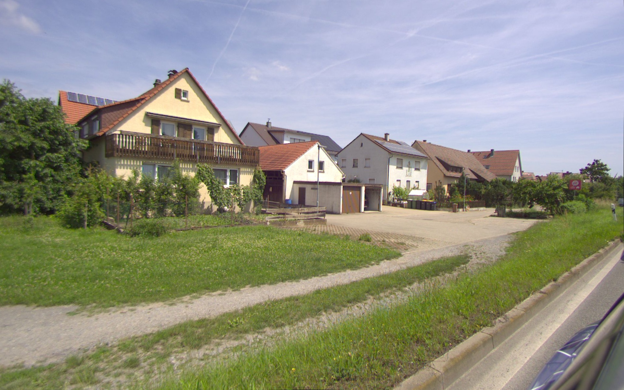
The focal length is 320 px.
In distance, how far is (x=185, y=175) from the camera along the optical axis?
17948 millimetres

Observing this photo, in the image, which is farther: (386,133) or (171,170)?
(386,133)

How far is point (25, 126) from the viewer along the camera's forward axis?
16333 millimetres

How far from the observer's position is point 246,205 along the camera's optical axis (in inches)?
897

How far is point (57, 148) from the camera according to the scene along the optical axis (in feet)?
61.2

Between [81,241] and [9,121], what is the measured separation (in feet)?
41.7

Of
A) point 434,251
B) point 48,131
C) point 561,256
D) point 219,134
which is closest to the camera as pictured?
point 561,256

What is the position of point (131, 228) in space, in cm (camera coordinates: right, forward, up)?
(-605, 1108, -123)

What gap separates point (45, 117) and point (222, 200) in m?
10.3

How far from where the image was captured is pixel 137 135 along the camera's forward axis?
17.4m

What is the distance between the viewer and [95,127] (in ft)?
70.0

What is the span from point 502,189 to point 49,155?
51476 millimetres

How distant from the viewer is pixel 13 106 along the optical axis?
16.7m

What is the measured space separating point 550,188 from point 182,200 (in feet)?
94.6

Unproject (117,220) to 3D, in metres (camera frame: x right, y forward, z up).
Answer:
(-9.00, 15.29, -1.34)

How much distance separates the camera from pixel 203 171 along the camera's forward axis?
767 inches

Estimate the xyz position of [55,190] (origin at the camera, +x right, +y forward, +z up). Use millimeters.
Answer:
(-13292, 16981, 55)

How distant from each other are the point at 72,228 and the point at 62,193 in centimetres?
531

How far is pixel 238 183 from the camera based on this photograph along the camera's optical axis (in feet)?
73.5

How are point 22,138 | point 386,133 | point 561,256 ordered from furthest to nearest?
point 386,133 → point 22,138 → point 561,256

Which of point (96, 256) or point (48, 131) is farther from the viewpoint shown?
point (48, 131)

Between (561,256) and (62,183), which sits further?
(62,183)

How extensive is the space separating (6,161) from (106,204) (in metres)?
5.91
